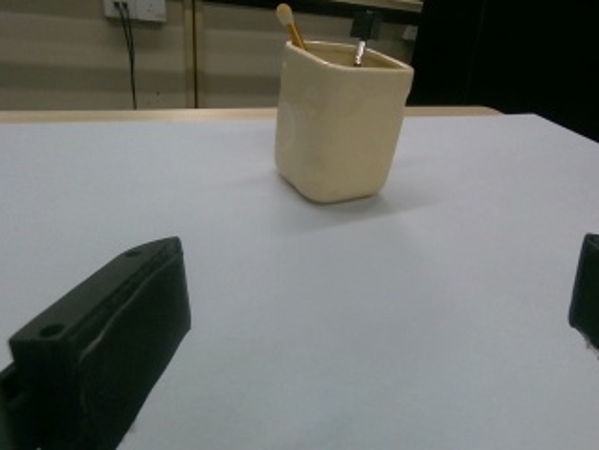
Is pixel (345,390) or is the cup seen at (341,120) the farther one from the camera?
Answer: The cup seen at (341,120).
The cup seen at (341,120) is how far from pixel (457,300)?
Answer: 5.7 inches.
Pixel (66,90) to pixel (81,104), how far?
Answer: 2.1 inches.
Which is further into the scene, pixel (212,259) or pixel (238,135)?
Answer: Pixel (238,135).
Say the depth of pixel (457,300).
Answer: 9.9 inches.
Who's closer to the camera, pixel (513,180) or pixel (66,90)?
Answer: Pixel (513,180).
